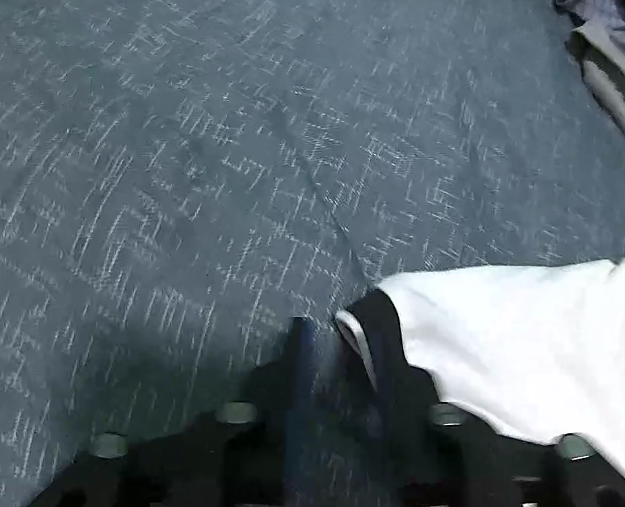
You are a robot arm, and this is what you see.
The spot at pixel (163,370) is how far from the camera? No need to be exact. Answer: Approximately 14 cm.
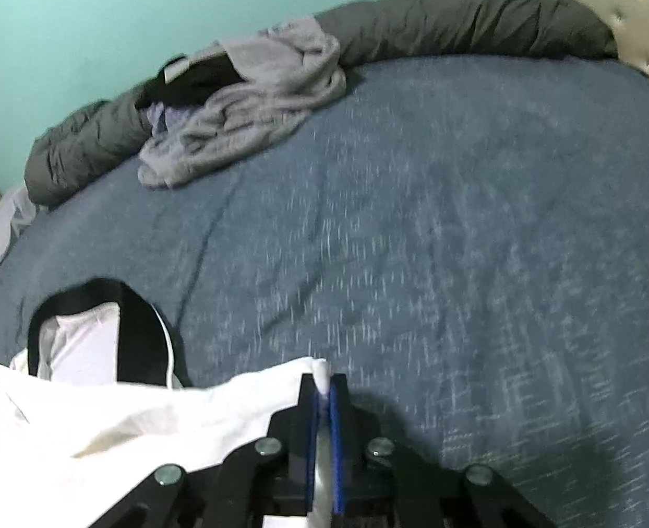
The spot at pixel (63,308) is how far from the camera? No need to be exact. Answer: Approximately 28 cm.
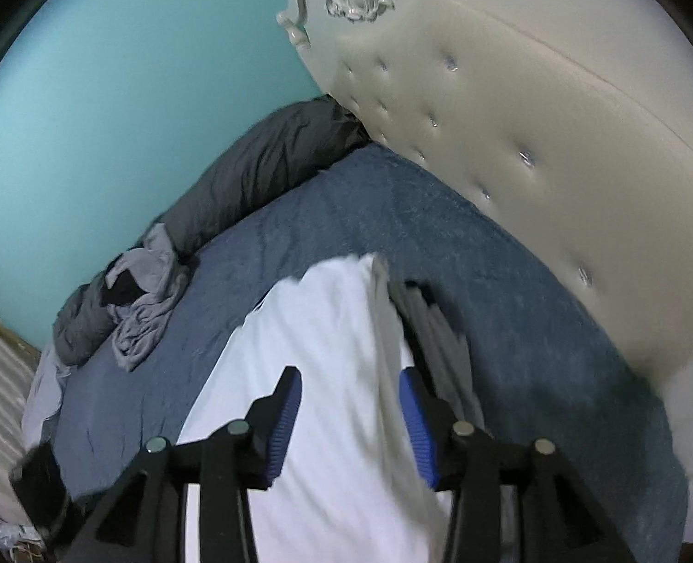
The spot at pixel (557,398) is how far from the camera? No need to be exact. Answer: Approximately 19 cm.
